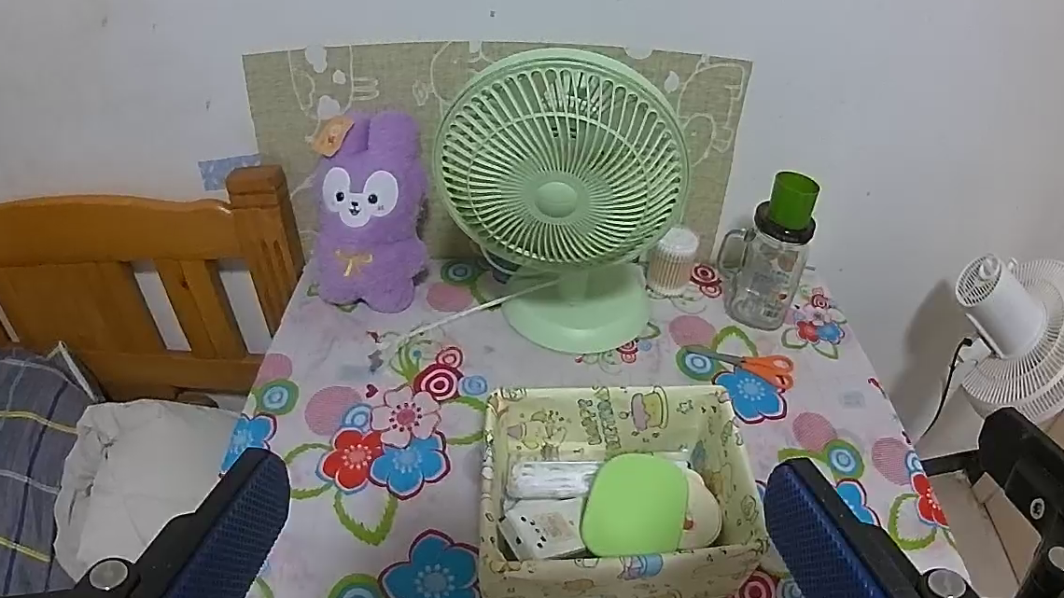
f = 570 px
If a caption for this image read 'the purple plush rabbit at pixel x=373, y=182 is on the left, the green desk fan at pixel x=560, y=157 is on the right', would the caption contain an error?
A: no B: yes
A
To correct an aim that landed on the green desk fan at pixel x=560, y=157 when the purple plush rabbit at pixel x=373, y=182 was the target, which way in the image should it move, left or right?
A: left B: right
A
